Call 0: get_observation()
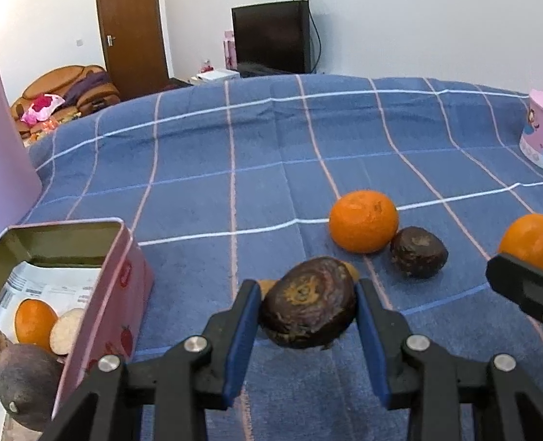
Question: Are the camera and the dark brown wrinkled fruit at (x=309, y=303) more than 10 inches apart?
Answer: No.

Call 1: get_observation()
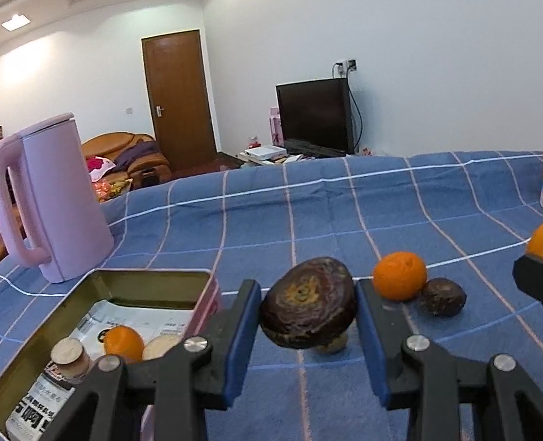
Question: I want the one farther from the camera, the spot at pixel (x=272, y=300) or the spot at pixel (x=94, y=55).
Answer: The spot at pixel (x=94, y=55).

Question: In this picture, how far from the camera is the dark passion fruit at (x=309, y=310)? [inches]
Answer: ~4.2 inches.

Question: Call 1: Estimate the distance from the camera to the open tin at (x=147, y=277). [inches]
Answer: ~10.1 inches.

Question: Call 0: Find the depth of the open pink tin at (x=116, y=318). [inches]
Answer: ~5.6 inches.

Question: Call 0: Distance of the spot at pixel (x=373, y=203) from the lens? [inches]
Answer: ~7.1 inches.

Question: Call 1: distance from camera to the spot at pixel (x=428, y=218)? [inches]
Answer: ~13.7 inches.

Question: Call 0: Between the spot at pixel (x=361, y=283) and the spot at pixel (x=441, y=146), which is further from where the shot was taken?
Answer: The spot at pixel (x=441, y=146).

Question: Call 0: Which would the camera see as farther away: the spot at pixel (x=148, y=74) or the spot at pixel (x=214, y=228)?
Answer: The spot at pixel (x=148, y=74).

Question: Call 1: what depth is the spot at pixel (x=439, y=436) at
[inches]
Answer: ~1.6 inches.

